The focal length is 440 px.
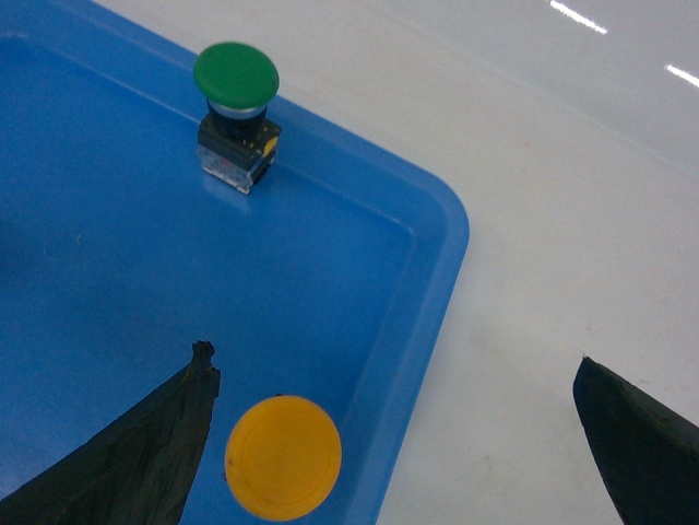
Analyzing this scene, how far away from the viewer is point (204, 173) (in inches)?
10.17

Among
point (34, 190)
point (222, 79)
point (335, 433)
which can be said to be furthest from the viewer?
point (34, 190)

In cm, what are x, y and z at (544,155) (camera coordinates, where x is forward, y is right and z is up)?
(34.2, 15.0, 9.4)

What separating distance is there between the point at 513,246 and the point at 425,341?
0.117 metres

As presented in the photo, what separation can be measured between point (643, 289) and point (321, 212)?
23.7cm

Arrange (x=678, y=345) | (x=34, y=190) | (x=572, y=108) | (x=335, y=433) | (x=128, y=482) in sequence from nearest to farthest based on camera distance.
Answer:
(x=128, y=482)
(x=335, y=433)
(x=34, y=190)
(x=678, y=345)
(x=572, y=108)

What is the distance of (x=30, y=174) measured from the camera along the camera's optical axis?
23.6 centimetres

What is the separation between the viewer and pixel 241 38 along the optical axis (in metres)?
0.310

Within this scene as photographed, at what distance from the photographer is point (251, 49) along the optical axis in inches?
7.97

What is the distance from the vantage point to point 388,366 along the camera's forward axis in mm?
222

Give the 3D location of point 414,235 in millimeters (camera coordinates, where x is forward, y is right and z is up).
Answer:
(275, 38, 25)

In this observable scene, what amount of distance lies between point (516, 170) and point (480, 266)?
3.70 inches

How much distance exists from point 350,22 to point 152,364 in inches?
11.62

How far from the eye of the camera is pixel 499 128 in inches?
13.44

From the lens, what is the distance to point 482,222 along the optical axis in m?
0.298

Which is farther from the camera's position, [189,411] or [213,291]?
[213,291]

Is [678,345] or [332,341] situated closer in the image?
[332,341]

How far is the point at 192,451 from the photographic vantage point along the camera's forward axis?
0.090 meters

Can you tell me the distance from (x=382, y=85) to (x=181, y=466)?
1.004 ft

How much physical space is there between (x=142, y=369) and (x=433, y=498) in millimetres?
158

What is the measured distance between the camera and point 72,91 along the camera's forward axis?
0.261 metres

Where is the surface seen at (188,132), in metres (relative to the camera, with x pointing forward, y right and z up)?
(0.266, -0.101, 0.087)

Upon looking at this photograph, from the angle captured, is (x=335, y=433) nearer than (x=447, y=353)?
Yes
